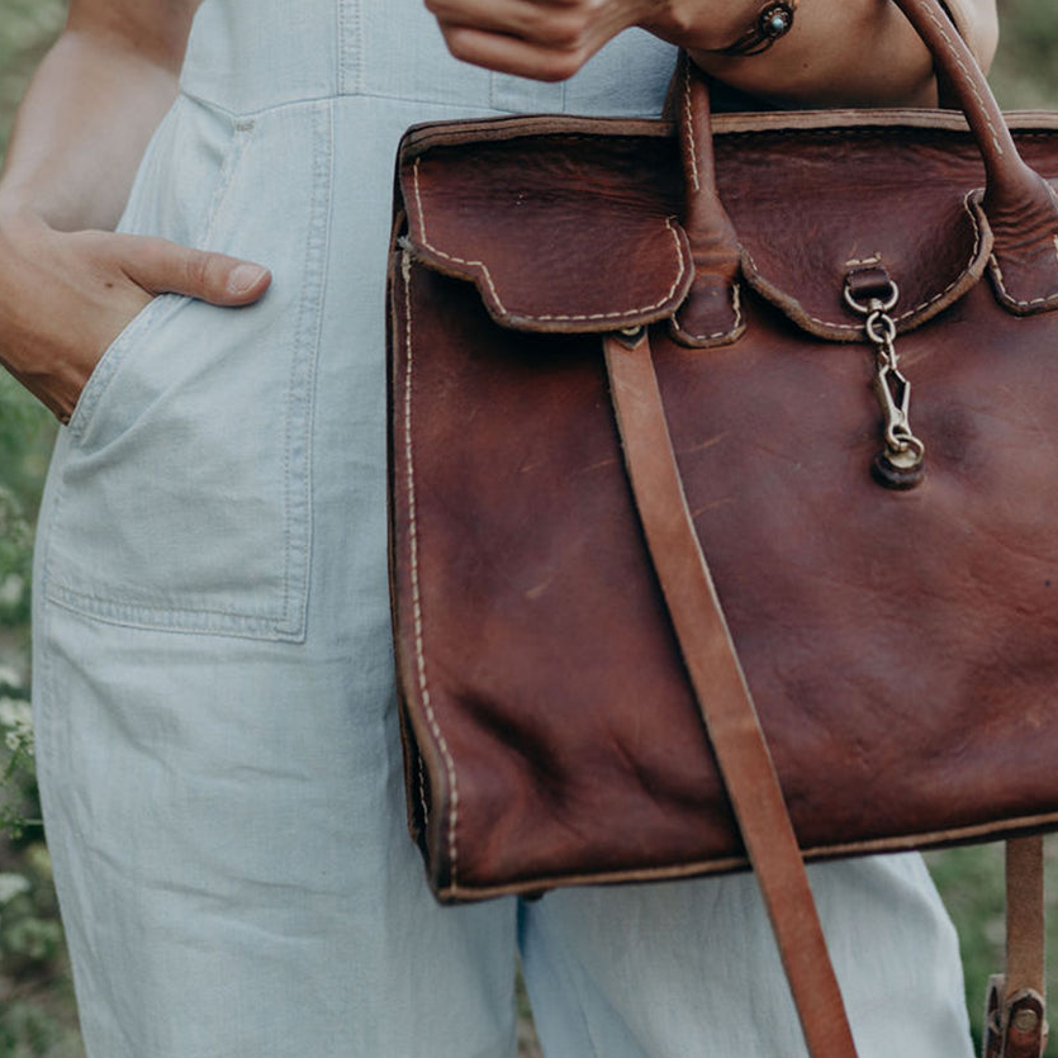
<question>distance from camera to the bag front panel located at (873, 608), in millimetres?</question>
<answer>Approx. 869 millimetres</answer>
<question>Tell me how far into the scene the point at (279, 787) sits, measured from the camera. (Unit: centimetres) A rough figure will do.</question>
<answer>Approx. 96 centimetres</answer>
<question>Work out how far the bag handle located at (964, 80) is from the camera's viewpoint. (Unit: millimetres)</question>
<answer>Approx. 898 millimetres</answer>
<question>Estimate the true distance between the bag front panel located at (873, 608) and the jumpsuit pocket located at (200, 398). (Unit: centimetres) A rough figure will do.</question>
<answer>Approx. 30 centimetres</answer>
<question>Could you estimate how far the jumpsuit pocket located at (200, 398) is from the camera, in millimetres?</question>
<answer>Approx. 949 millimetres</answer>
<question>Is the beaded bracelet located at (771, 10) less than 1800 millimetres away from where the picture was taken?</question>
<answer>Yes</answer>
